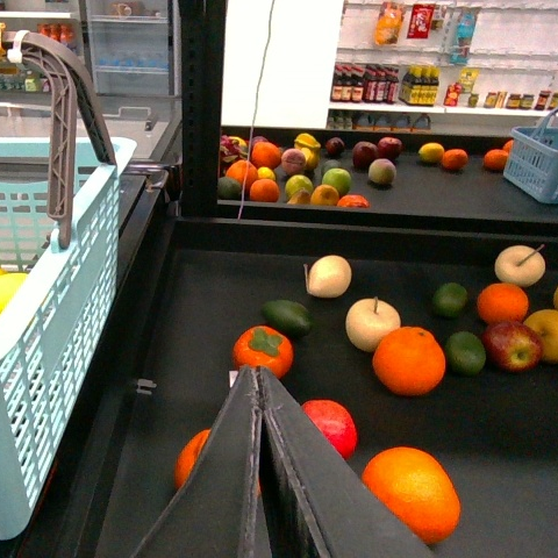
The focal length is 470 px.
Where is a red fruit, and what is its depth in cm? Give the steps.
Location: (334, 421)
Opposite edges: (317, 400), (355, 447)
Size in pixels = √((355 − 317)² + (447 − 400)²) = 60 px
Real size ≈ 6.8 cm
Distance = focal length × real size / size in pixels = 470 × 6.8 / 60 = 53.3 cm
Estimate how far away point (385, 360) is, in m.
0.644
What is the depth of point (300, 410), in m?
0.083
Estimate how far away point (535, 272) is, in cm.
88.0
